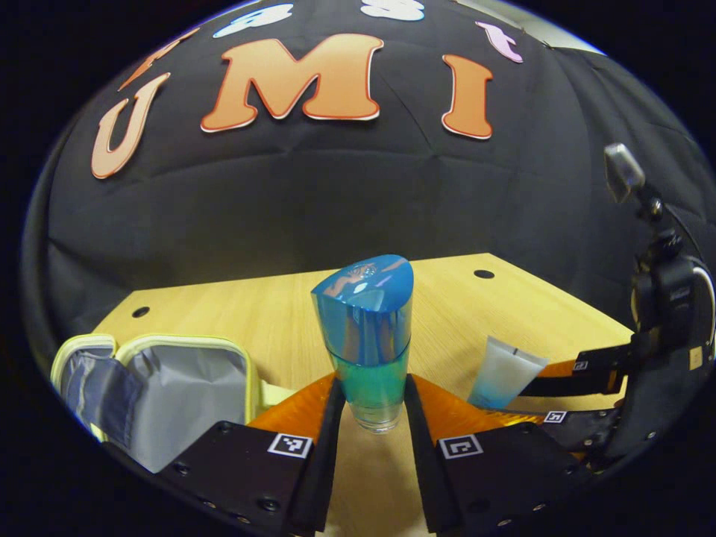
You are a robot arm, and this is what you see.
Q: closest to cam between point 347,241 and the blue bottle @ 369,343?
A: blue bottle @ 369,343
Q: How far from the camera would you say point 310,271 is (cm)? Round it. Digits only.
A: 59
Q: Please tell me the depth of point 396,405 as seen from the camera. Answer in cm. Round it. Digits only.
A: 12
Q: I want to know how far point 327,151 is from the camera. Answer in cm. Round it. Digits only.
A: 44
Q: What's the depth to point 309,121 (cm)? Round it. Digits only.
A: 40
Q: Does point 194,264 or point 546,403 sit farther from the camera?
A: point 194,264
Q: Distance, point 309,121 to the blue bottle @ 369,343 (cm)? Round it. Digits only.
A: 50
